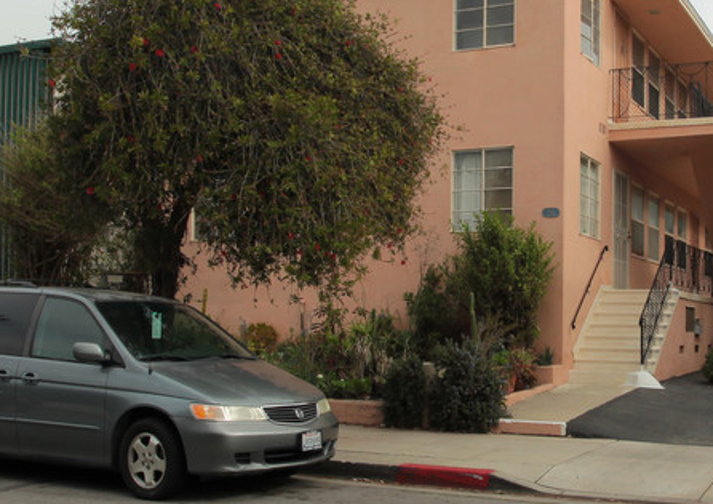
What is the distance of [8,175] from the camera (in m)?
18.9

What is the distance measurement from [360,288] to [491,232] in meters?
2.95

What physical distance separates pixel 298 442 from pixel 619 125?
1170 cm

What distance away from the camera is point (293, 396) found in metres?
10.1

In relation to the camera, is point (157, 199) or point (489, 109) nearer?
point (157, 199)

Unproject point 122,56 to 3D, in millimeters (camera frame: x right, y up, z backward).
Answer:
(-2327, 1961, -11760)

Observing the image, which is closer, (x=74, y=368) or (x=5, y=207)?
(x=74, y=368)

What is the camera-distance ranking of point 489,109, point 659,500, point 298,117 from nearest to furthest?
1. point 659,500
2. point 298,117
3. point 489,109

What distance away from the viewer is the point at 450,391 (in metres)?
13.3

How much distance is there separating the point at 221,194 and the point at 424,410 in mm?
3679

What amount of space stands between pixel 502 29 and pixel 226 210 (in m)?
8.18

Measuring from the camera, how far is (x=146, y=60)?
11.5m

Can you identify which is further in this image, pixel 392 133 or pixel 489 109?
pixel 489 109

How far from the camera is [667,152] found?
67.8 ft

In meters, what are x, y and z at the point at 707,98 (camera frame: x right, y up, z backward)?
(7.81, 3.40, -25.03)

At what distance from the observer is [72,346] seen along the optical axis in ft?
33.8

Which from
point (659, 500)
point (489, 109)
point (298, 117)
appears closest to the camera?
point (659, 500)

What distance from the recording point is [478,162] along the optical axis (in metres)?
18.6

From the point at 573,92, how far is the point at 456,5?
2.52m

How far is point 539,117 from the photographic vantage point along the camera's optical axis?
17.8m

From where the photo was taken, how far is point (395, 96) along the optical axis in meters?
13.4

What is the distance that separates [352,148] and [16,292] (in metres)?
3.51

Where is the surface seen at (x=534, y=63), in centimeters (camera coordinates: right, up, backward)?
(279, 296, -1786)
